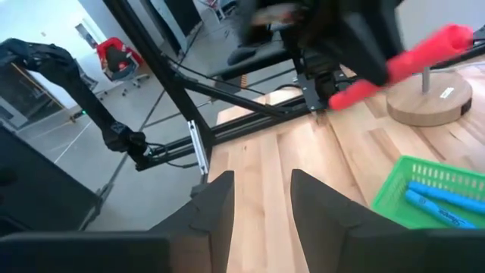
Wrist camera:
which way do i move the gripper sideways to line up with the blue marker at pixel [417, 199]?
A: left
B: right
B
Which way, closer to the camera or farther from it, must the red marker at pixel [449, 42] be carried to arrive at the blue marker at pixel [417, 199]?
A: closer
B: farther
B
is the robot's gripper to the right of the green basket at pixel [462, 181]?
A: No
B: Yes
A
